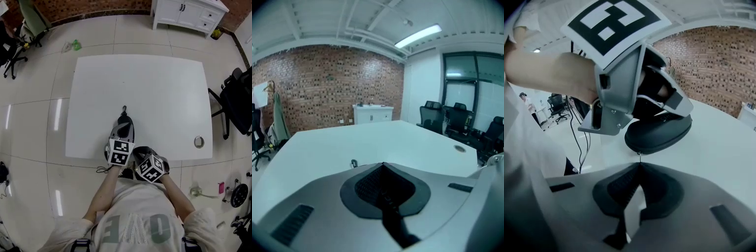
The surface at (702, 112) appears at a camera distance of 0.245 meters.
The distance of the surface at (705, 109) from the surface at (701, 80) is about 1.876 meters.
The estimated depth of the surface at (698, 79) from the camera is 1.197 meters.
